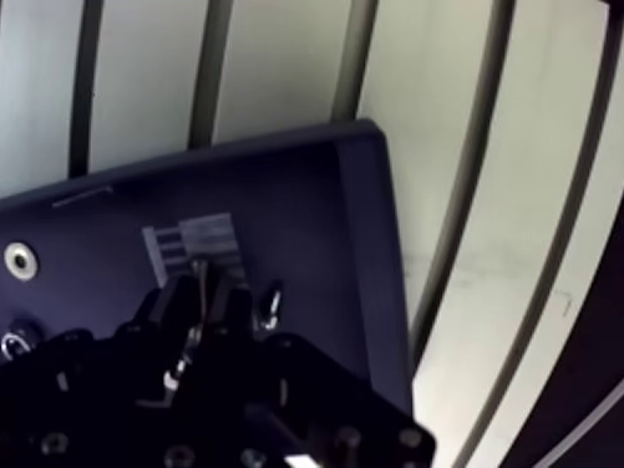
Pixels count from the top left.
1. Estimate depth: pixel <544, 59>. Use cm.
Approximately 15.6 centimetres
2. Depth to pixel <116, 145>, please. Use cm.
Approximately 17.1 centimetres
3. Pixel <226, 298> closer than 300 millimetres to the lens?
Yes
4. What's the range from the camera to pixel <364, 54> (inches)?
Approximately 6.4 inches
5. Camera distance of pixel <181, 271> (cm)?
Approximately 18.1 centimetres
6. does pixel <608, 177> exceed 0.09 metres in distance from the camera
Yes
